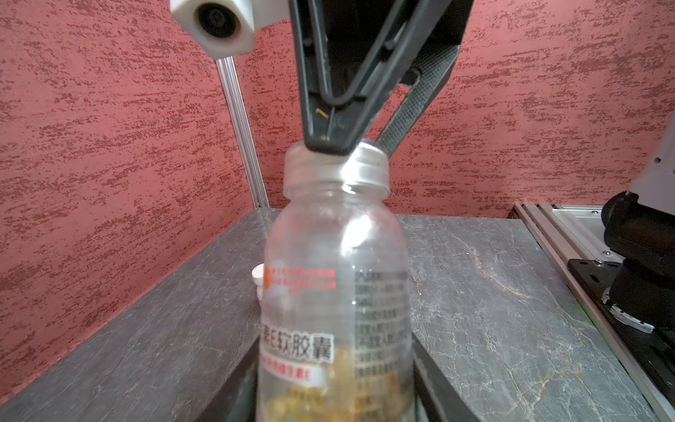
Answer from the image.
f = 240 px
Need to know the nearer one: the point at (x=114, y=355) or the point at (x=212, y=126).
the point at (x=114, y=355)
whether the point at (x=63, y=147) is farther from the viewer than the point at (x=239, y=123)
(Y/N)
N
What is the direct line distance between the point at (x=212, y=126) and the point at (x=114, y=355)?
0.491 meters
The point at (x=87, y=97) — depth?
0.387 meters
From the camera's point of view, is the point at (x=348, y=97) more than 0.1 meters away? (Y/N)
N
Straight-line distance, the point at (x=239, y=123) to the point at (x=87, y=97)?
0.340 meters
